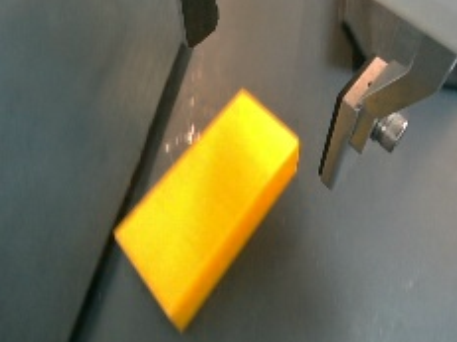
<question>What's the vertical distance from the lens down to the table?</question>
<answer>The camera is at 17.7 cm.</answer>
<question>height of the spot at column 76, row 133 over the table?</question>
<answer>Its height is 3.7 cm.</answer>
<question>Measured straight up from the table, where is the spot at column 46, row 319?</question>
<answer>Its height is 2.0 cm.</answer>
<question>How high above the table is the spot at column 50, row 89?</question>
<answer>Its height is 5.1 cm.</answer>
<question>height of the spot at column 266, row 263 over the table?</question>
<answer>Its height is 0.0 cm.</answer>
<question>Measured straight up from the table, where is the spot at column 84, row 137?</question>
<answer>Its height is 3.4 cm.</answer>
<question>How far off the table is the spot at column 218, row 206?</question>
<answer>Its height is 2.8 cm.</answer>
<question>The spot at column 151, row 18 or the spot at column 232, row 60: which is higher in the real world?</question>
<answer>It's the spot at column 151, row 18.</answer>
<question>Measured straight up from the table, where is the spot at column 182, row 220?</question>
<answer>It's 2.9 cm up.</answer>
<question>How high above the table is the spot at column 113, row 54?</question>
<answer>Its height is 3.8 cm.</answer>
